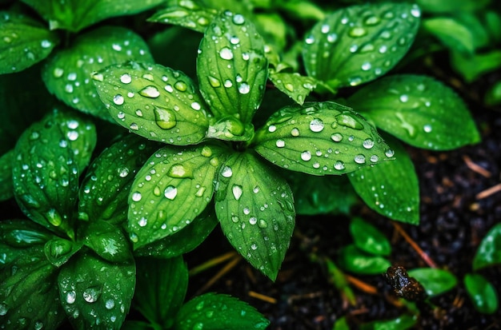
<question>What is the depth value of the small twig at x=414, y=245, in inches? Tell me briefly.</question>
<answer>11.8 in from the camera.</answer>
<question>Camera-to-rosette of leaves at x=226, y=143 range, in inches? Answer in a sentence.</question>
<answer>The camera is 9.0 in from the rosette of leaves at x=226, y=143.</answer>
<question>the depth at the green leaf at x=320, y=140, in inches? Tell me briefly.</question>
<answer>8.4 in.</answer>
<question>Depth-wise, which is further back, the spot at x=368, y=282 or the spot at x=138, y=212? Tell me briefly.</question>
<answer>The spot at x=368, y=282, I'd say.</answer>
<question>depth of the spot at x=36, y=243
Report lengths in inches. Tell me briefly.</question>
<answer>9.0 in from the camera.</answer>
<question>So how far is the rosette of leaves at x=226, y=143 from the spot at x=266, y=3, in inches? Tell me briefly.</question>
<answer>~3.9 in</answer>
